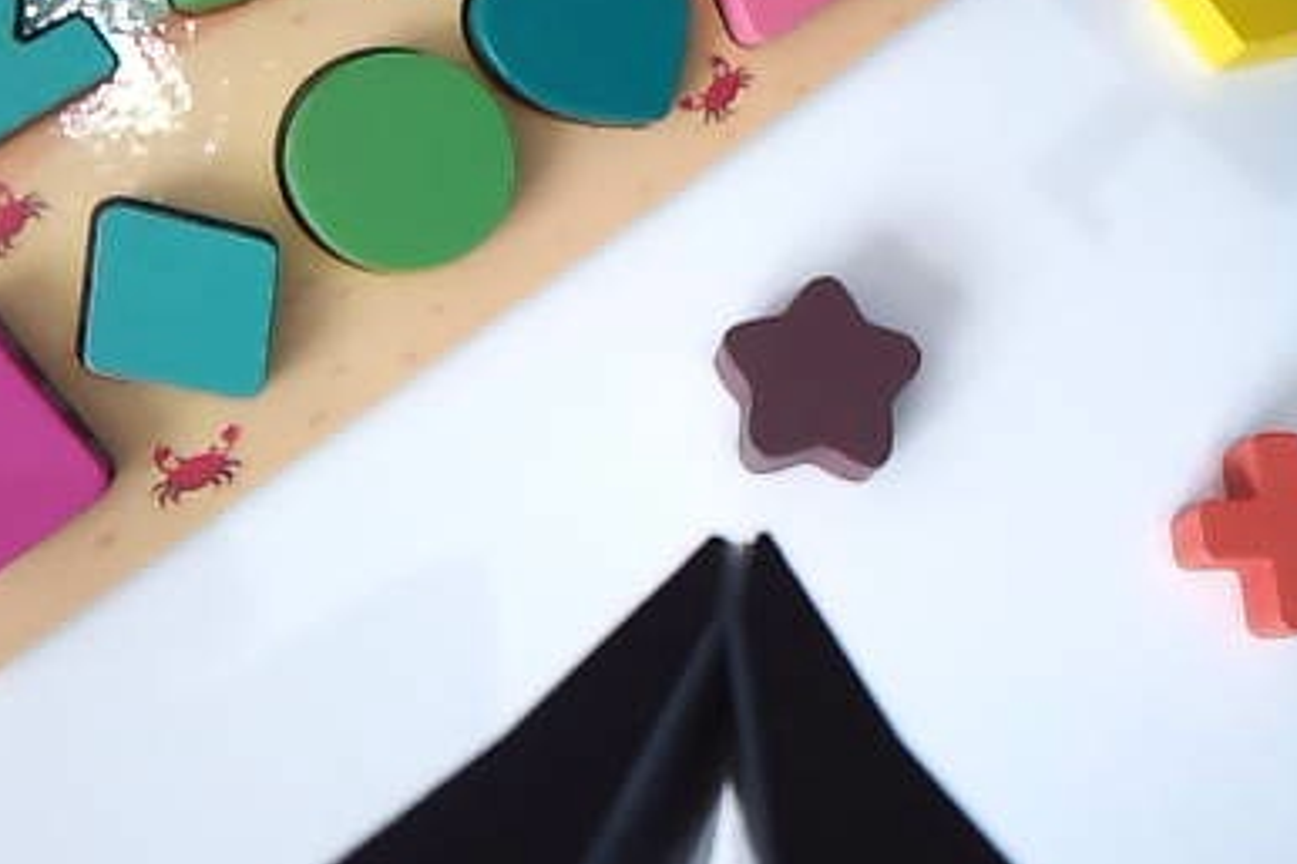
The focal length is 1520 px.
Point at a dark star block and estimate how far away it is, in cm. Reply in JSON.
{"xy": [818, 378], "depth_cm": 25.9}
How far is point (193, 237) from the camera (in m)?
0.231
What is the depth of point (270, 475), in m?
0.241
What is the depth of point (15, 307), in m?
0.227
